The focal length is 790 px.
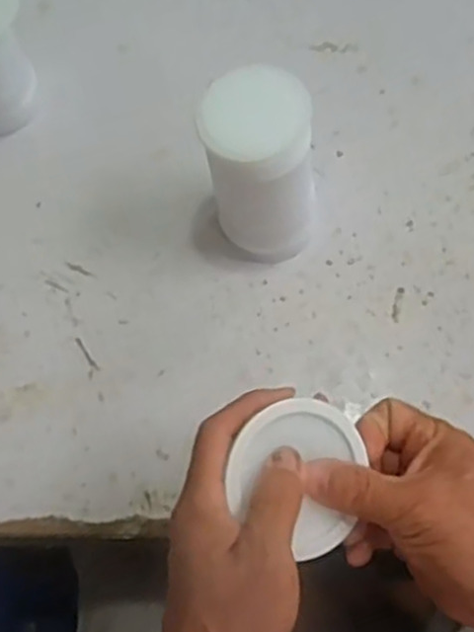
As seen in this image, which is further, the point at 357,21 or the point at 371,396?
the point at 357,21

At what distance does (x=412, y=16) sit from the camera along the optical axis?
57.9 cm

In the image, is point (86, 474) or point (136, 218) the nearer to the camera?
point (86, 474)

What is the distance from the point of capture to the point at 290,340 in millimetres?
495

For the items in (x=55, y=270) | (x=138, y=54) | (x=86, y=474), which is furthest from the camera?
(x=138, y=54)

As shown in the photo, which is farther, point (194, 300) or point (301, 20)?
point (301, 20)

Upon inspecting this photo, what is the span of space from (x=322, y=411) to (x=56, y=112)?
31.2 cm

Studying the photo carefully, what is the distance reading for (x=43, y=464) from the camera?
47.8cm

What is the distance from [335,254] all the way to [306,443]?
0.562 ft

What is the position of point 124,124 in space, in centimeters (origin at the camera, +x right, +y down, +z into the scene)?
(-7.9, -13.5, 55.5)

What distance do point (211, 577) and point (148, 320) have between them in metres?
0.207

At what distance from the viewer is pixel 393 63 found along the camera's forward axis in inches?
22.23

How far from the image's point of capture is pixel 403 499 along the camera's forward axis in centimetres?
35.9

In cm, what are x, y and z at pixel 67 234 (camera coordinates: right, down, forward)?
(-11.3, -5.5, 53.1)

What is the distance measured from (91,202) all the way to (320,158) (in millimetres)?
159

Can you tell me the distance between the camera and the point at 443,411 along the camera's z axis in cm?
47.2

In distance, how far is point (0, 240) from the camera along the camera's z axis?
533 mm

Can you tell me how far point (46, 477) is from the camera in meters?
0.475

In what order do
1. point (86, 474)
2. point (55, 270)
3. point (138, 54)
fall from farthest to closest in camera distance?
1. point (138, 54)
2. point (55, 270)
3. point (86, 474)

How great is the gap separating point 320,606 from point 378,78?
0.387m

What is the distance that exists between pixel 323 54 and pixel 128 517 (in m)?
0.349

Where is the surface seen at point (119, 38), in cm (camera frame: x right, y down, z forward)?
(-8.7, -20.7, 58.3)

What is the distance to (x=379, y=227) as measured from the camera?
1.702ft
